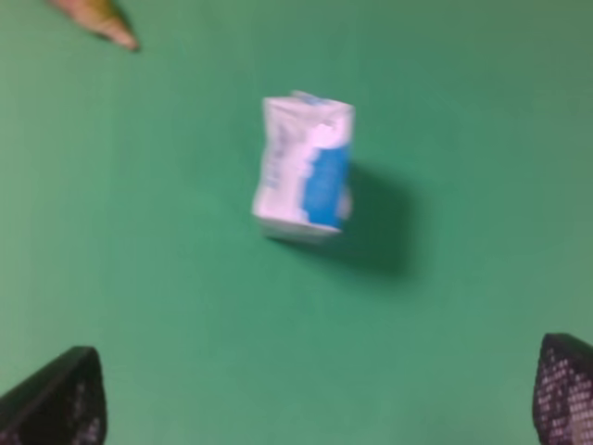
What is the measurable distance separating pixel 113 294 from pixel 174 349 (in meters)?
0.05

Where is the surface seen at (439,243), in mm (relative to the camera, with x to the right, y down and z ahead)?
(95, 13, 383)

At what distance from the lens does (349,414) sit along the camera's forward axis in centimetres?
36.7

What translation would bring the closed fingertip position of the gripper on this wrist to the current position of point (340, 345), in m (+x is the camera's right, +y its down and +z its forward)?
(0.025, 0.050, 0.251)

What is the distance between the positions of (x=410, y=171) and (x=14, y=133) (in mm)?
266

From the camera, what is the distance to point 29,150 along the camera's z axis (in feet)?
1.23

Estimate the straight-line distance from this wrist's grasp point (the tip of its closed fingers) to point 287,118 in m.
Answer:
0.18

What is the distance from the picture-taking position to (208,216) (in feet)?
1.24

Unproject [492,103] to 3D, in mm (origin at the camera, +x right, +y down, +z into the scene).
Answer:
(135, -84, 396)

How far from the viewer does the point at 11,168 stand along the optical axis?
0.37 metres

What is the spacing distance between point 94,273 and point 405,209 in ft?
0.69

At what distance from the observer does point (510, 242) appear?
15.16 inches

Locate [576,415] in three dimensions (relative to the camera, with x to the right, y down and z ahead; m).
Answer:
(0.052, 0.036, 0.107)

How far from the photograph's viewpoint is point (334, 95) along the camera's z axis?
39.1 cm

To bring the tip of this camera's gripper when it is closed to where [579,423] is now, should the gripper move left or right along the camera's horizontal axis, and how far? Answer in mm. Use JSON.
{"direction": "right", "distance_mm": 50}

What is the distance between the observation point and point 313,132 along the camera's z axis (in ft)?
0.92

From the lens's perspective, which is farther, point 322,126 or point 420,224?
point 420,224

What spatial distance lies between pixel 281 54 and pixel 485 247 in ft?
0.63

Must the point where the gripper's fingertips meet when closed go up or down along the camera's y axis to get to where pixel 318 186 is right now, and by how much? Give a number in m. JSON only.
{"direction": "up", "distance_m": 0.048}

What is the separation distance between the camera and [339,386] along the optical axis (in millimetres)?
369

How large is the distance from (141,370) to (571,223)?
30.3 cm

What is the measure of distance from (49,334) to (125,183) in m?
0.11

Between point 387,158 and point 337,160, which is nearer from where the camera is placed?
point 337,160

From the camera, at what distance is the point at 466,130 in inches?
15.46
